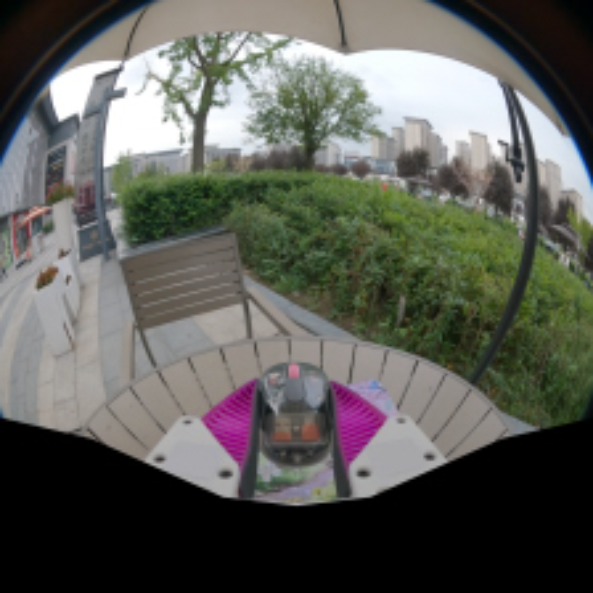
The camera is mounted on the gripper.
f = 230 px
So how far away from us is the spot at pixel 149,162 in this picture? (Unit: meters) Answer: 3.763 meters
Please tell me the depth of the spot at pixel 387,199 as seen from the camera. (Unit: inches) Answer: 100.0 inches
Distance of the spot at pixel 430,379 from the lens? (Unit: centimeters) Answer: 39.1 centimeters
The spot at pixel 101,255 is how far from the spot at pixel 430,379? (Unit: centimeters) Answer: 533.7 centimeters
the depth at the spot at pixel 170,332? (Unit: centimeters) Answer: 168.0 centimeters
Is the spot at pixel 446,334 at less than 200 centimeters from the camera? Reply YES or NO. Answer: YES
